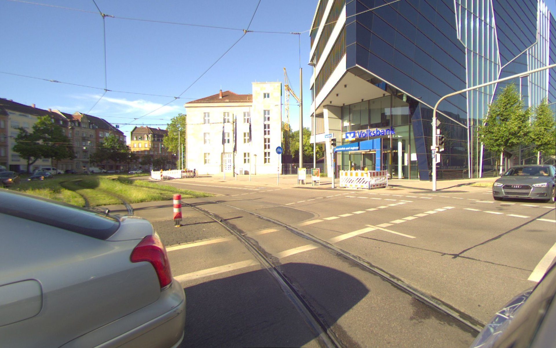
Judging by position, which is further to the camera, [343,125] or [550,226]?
[343,125]

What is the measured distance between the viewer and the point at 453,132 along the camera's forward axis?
26.2 meters

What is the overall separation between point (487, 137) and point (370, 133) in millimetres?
10634

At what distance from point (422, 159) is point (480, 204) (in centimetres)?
1591

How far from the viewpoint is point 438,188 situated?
15.9 meters

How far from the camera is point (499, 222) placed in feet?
22.5

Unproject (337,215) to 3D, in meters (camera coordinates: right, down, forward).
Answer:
(1.82, 1.26, 8.33)

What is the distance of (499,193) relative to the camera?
1122cm

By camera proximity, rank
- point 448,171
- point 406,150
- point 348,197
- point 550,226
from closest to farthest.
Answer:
point 550,226, point 348,197, point 448,171, point 406,150

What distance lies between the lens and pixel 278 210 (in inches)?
383

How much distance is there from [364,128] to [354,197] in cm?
2115

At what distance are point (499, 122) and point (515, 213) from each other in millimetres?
17154

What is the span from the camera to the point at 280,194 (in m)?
15.2

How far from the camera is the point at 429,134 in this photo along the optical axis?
23958 millimetres

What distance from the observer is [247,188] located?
19471mm

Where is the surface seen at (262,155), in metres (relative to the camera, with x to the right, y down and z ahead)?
(-2.05, -2.62, 49.79)

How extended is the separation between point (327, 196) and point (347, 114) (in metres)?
23.0

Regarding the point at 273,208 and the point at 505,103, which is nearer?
the point at 273,208

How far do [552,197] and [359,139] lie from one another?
19.4 m

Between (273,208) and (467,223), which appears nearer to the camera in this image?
(467,223)

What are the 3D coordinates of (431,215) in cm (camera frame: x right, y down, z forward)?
(446, 121, 816)

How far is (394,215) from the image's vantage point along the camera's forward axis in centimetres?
824

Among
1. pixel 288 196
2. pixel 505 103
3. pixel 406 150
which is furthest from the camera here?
pixel 406 150
